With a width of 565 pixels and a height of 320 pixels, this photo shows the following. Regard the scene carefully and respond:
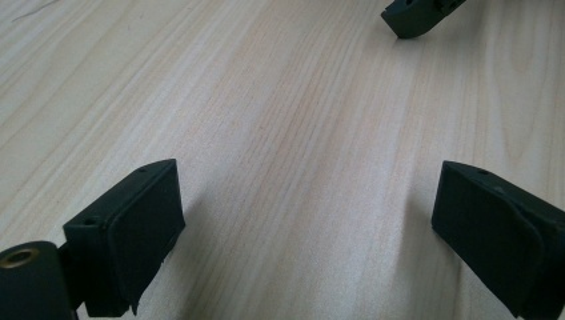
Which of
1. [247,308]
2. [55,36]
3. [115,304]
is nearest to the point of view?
[115,304]

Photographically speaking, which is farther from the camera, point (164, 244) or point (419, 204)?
point (419, 204)

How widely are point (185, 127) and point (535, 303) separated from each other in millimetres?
117

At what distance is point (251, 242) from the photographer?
9.7 cm

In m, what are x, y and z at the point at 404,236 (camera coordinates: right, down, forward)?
(0.041, 0.026, 0.098)

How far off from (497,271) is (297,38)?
121 millimetres

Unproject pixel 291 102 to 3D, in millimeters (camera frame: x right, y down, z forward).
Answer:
(4, -25, 124)

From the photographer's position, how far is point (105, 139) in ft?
0.377

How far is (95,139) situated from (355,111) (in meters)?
0.106

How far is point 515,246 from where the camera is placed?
0.063m

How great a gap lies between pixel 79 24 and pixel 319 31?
0.399 ft

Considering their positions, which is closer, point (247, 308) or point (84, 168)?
point (247, 308)

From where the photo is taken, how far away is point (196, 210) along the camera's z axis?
102mm

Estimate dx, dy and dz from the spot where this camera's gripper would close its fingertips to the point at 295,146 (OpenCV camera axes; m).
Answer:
(-0.005, -0.013, 0.000)

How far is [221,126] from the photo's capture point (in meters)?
0.118

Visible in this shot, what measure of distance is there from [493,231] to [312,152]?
62 millimetres

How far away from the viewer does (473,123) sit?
119 mm

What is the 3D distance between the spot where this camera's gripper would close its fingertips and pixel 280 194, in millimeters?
14

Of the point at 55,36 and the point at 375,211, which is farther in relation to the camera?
the point at 55,36

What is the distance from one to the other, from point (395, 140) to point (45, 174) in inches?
5.31

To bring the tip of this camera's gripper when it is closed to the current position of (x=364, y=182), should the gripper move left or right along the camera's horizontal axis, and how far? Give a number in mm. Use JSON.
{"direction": "right", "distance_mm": 21}

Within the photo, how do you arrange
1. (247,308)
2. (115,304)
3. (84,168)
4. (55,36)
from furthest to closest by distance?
(55,36) → (84,168) → (247,308) → (115,304)

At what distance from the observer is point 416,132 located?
4.61 inches

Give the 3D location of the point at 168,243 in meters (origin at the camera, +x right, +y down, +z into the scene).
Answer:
(-0.032, 0.023, 0.081)

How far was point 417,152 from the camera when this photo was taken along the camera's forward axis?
0.113 m

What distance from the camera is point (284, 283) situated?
9.1 cm

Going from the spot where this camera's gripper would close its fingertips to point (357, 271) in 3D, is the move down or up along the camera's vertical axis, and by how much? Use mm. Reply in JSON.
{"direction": "down", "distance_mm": 28}
